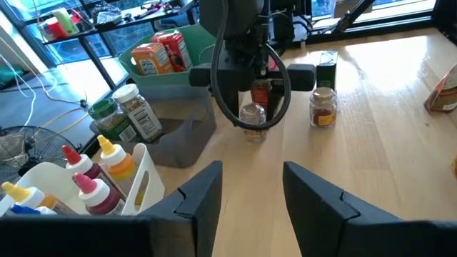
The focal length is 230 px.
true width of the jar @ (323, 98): 3.9 centimeters
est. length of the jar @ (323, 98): 6.4 centimeters
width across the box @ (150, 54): 7.8 centimeters
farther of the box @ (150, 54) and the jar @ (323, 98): the box
